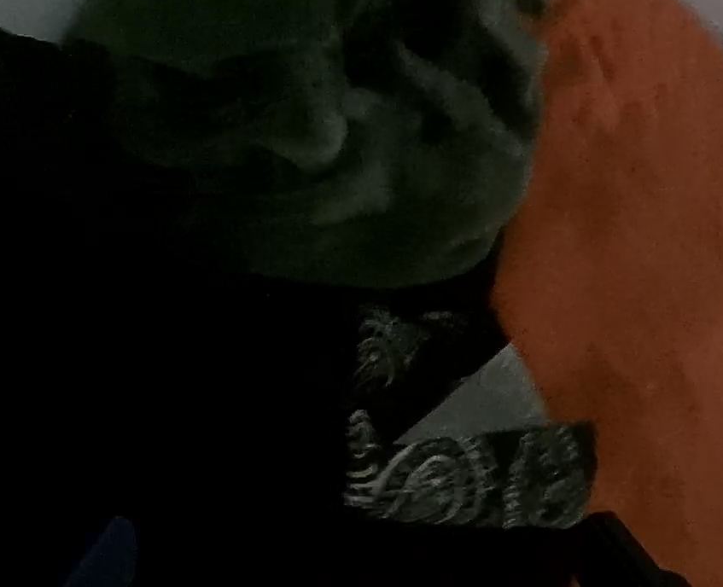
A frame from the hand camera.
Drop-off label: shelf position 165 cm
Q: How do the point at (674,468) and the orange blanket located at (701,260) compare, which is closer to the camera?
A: The point at (674,468)
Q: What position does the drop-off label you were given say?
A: 165 cm
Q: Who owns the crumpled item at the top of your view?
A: I can't tell from the photo.
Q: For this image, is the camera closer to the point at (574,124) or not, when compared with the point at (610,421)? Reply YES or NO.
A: NO
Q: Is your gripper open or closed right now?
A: It's open.
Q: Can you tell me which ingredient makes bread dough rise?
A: Usually yeast.
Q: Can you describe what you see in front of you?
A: The view is very dark, with a crumpled dark greenish-grey item that looks like cloth at the top and an orange surface along the right side. Below the crumpled item is something dark with a pale swirling pattern, and much of the left side is black.
